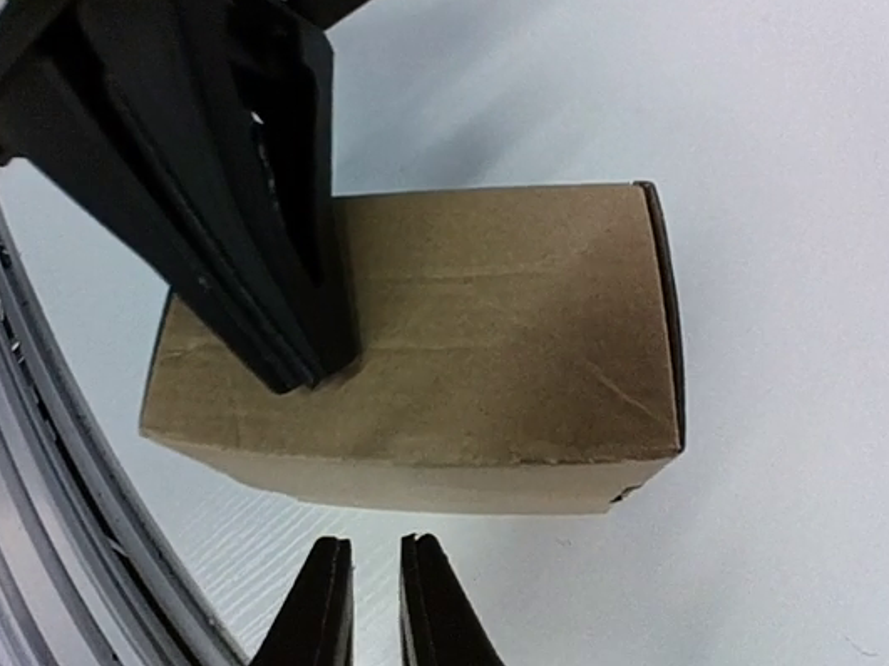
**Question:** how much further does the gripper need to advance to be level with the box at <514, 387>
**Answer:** 1.8 cm from the fingertips.

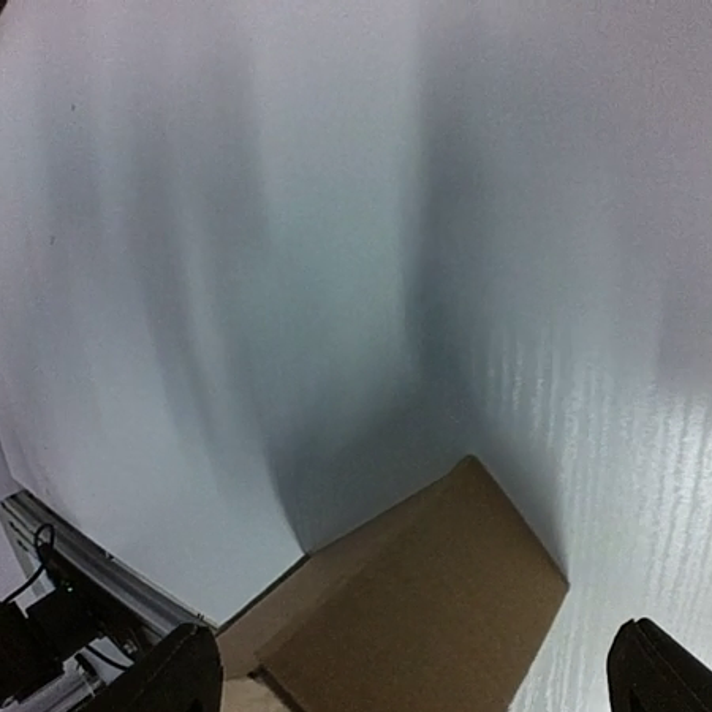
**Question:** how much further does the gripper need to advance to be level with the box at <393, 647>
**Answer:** 1.9 cm from the fingertips.

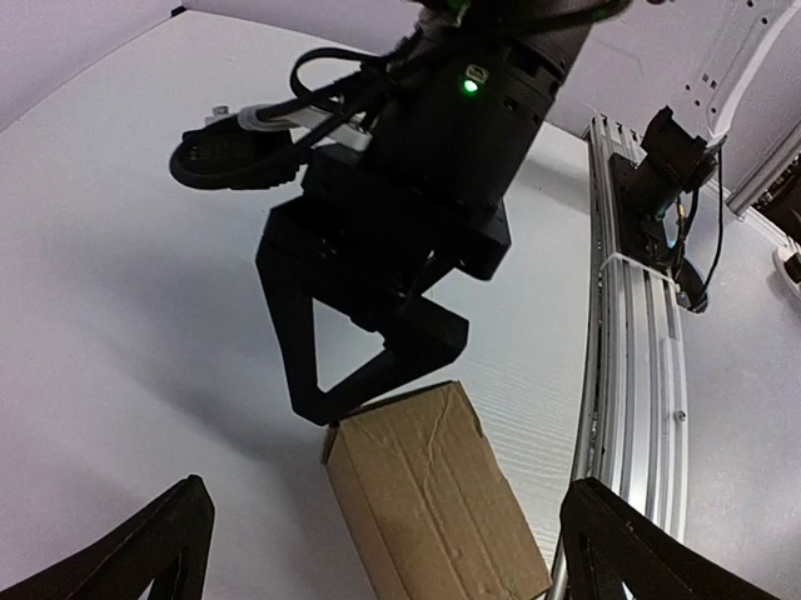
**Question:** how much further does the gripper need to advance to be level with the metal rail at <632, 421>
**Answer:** 16.9 cm from the fingertips.

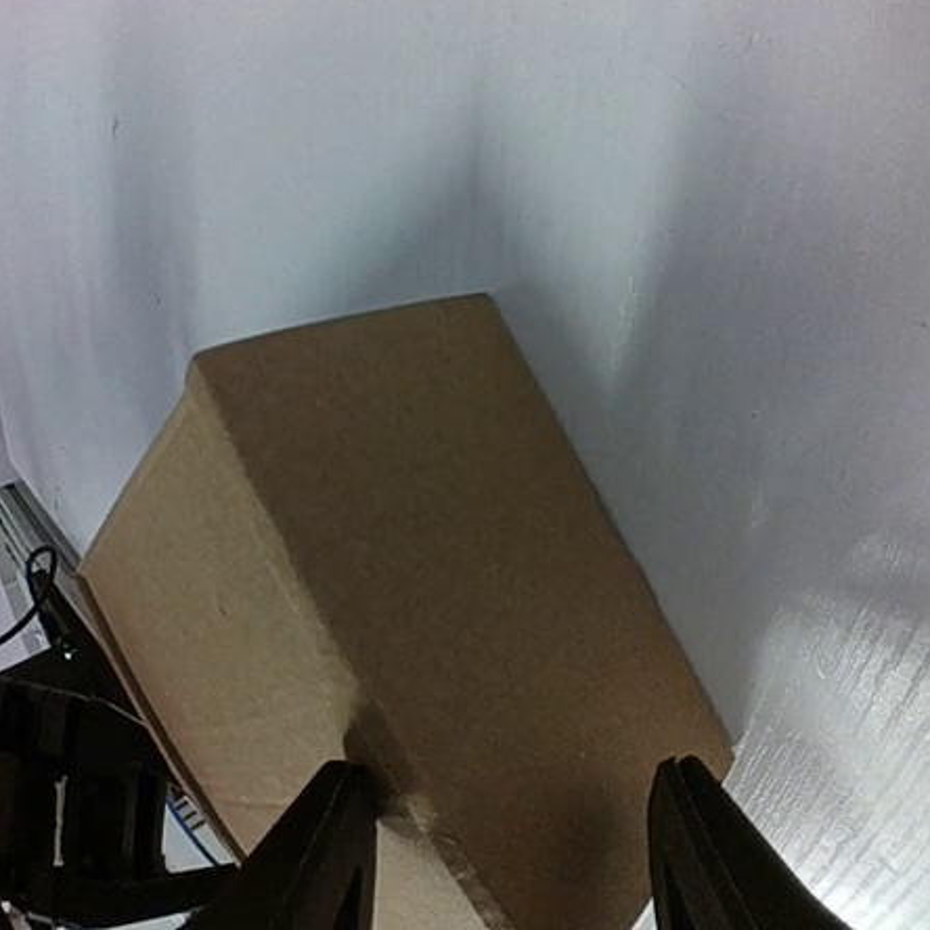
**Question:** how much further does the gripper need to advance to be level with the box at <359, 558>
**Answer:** 1.3 cm from the fingertips.

